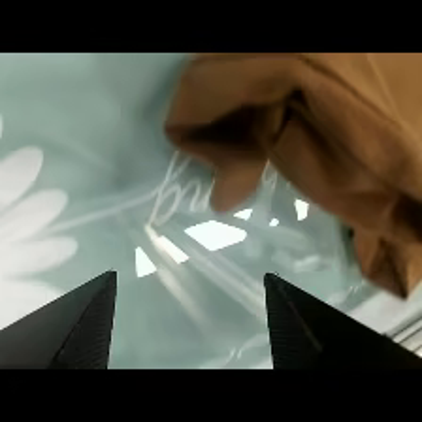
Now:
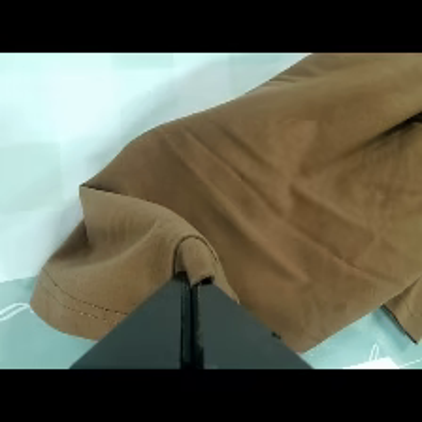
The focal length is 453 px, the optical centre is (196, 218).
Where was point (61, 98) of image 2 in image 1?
out of view
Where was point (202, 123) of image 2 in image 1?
out of view
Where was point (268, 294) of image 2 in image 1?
out of view
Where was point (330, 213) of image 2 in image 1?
out of view
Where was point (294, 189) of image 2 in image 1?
out of view
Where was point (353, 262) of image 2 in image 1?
out of view
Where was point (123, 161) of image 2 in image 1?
out of view
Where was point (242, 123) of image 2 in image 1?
out of view
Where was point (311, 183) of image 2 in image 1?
out of view
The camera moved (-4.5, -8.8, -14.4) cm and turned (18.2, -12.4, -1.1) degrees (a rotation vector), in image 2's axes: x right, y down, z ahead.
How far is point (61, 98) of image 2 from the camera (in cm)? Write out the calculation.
In image 1: out of view, so can't triangulate
Depth ≈ 26.5 cm
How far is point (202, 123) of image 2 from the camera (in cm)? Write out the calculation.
In image 1: out of view, so can't triangulate
Depth ≈ 29.4 cm
